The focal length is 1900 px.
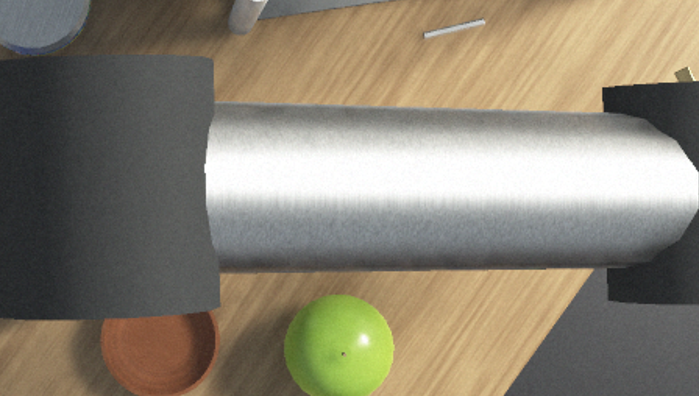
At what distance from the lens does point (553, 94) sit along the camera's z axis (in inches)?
57.81

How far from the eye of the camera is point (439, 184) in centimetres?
83.0

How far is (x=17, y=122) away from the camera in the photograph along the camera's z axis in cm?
75.6

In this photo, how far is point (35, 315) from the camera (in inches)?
29.72

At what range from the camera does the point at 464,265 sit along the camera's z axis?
34.08 inches

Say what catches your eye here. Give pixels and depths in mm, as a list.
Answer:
- bowl (161,353): 1439 mm

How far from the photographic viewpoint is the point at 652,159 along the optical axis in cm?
88.6

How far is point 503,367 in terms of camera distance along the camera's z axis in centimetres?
146.8
